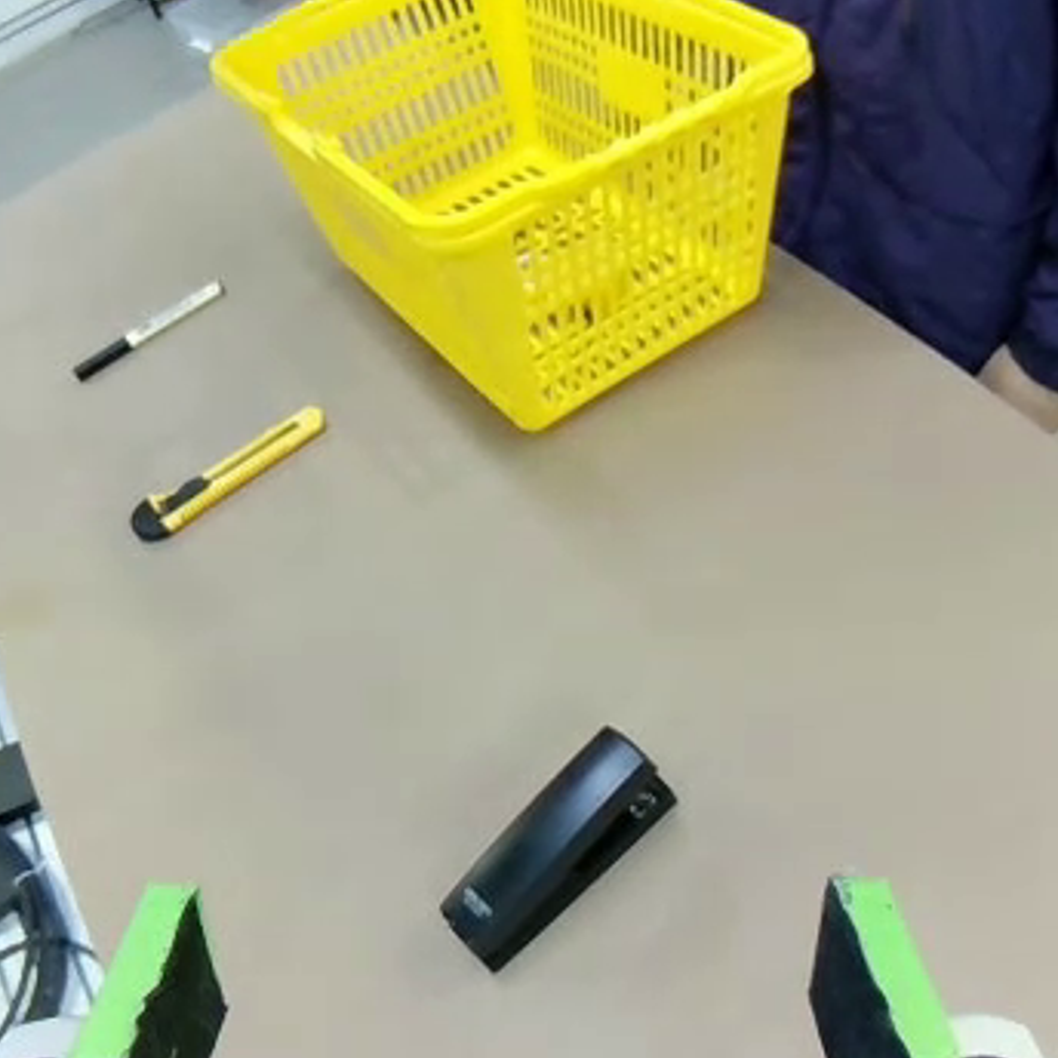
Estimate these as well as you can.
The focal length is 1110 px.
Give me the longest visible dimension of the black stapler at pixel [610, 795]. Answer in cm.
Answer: It measures roughly 11.3 cm.
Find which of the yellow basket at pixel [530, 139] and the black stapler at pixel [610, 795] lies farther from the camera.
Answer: the yellow basket
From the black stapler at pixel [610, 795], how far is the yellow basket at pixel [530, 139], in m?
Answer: I get 0.585 m.
